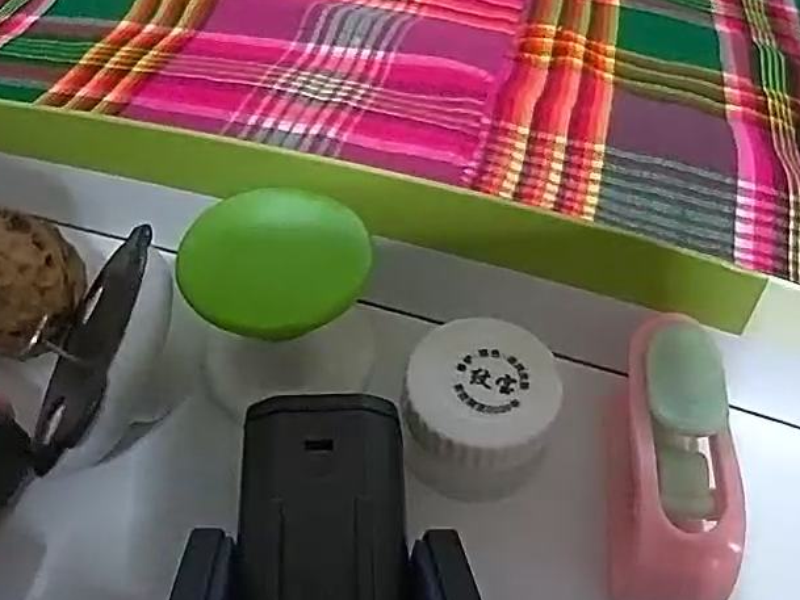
The breadth of the green-topped knob at pixel column 272, row 261 is about 3cm.
The green-topped knob at pixel column 272, row 261 appears at a camera distance of 13cm.
